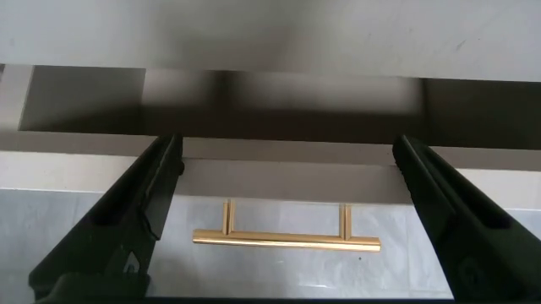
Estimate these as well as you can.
Depth reading at the point at (34,204)?
Approximately 0.627 m.
Kindly provide the distance between the point at (310,279) and the point at (70,212).
Best guess: 0.564 m.
How far off is the point at (268,263) from whoever took this picture?
0.625 m or so.
Tell me the distance from the camera to the point at (14,268).
Maybe 0.602 m.
How far back from the lens is the point at (70,212)?
Its depth is about 0.624 m.
Is the camera more than 0.35 m away from the point at (310,279)?
yes
Find out if the point at (417,277) is farther than 0.28 m from the camera
yes
